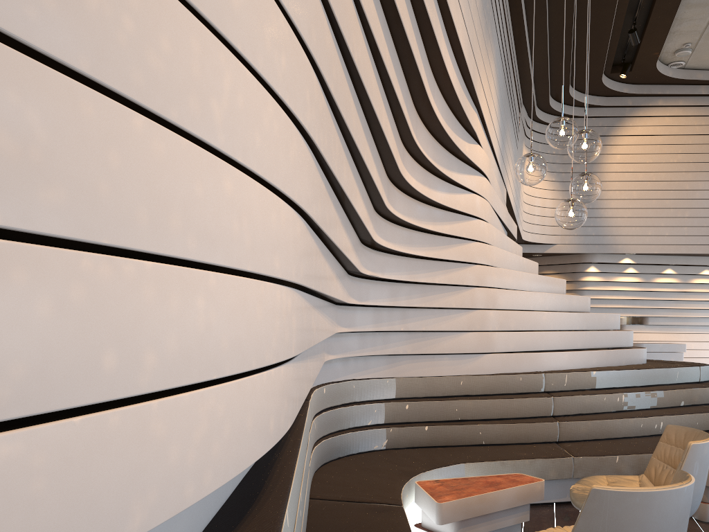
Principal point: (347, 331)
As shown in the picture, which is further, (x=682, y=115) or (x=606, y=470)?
(x=682, y=115)

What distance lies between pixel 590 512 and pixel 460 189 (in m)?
2.87

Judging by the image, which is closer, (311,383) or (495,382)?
(311,383)

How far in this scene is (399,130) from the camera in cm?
322

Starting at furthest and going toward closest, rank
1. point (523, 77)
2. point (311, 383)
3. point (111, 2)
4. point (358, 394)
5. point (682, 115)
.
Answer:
point (682, 115), point (523, 77), point (358, 394), point (311, 383), point (111, 2)

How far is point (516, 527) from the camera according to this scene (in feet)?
12.2

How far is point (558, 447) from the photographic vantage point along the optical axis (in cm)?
475

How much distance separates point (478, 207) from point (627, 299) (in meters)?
10.0

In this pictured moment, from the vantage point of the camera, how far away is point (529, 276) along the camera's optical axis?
571cm

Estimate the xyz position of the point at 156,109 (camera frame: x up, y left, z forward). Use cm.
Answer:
(29, 25, 79)

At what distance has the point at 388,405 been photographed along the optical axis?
15.0 feet

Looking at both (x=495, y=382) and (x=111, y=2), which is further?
(x=495, y=382)

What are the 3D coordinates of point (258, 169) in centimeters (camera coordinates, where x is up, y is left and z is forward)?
(30, 16, 112)

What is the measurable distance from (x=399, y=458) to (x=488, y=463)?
24.5 inches

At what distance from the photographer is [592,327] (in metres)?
6.15

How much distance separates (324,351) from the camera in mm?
3662

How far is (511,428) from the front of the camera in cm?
479

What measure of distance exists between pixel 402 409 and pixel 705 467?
206 centimetres

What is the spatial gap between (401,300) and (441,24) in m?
1.91

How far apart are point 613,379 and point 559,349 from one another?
56 centimetres

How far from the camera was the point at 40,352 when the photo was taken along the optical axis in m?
0.61

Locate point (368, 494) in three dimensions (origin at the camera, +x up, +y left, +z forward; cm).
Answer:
(-91, -11, 341)

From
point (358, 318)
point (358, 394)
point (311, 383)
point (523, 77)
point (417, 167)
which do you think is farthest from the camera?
point (523, 77)
